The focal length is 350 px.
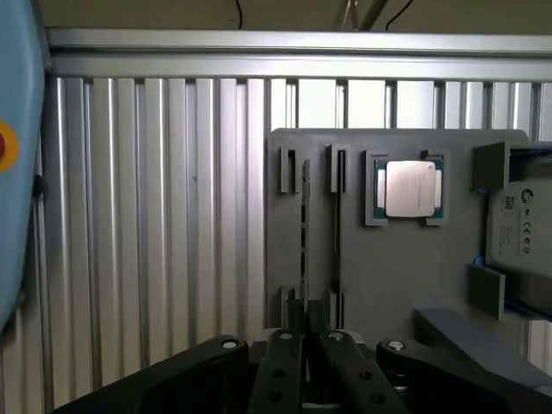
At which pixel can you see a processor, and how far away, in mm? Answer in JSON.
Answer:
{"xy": [410, 189], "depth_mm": 258}

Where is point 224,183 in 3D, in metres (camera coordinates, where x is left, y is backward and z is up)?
(0.042, -0.276, 0.018)

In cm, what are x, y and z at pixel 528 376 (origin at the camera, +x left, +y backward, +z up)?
(-12.5, -16.7, -8.4)

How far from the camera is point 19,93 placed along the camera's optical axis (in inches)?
8.86

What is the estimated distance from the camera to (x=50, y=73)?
0.268 meters

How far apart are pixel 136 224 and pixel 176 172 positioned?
5.3cm

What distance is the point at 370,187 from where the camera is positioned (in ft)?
0.854

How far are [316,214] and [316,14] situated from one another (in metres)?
1.051

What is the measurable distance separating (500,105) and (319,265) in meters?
0.197

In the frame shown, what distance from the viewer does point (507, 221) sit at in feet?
0.803

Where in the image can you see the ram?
[304,225]

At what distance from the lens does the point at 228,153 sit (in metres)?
0.276

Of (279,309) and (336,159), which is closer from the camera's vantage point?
(336,159)

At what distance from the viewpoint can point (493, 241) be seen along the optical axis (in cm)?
25.9

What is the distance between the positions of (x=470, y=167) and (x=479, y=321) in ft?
0.414

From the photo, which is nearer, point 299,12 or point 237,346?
point 237,346

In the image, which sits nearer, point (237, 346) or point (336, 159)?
point (237, 346)

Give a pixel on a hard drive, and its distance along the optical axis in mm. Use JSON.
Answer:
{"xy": [520, 225], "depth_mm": 234}

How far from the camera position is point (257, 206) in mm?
277

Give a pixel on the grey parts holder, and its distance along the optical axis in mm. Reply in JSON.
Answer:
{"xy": [389, 277], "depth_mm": 274}

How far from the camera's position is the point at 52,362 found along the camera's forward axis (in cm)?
27.6
